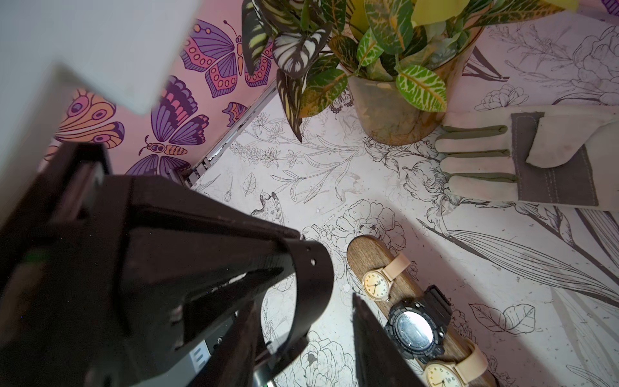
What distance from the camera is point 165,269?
6.4cm

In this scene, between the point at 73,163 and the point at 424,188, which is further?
the point at 424,188

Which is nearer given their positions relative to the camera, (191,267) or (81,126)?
(191,267)

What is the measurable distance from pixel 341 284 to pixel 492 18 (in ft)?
1.124

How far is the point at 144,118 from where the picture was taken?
460mm

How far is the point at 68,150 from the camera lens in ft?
0.283

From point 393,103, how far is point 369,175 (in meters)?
0.132

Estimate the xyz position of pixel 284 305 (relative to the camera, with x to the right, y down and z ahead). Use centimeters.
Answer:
(-3.4, 18.6, 37.7)

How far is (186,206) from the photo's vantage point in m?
0.086

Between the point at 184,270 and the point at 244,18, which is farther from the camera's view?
the point at 244,18

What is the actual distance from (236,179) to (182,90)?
0.210 metres

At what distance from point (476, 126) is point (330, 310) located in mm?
348

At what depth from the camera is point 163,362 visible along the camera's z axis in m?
0.086

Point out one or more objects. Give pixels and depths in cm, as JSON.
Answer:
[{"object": "tan watch", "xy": [377, 283], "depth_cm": 25.2}]

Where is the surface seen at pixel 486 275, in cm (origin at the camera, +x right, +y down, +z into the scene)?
(24.1, 10.6, 28.7)

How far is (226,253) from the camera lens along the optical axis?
3.23 inches

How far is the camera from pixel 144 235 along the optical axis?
68 mm

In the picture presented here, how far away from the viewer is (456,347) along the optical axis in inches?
8.40
